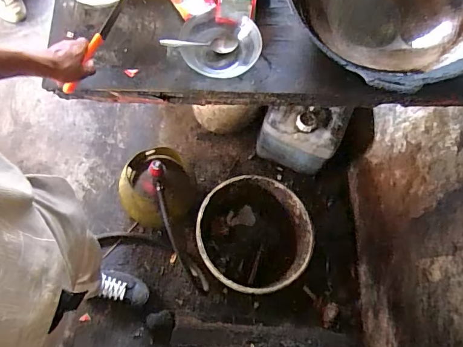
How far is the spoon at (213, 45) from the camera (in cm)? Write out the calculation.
Edge pixels: (160, 44), (238, 44)
Real size parallel to the image plane ≈ 15.4 cm
Apparent size = 238 − 160 = 78 px
Focal length ≈ 400 px
Depth = focal length × real size / apparent size = 400 × 15.4 / 78 = 79.0 cm
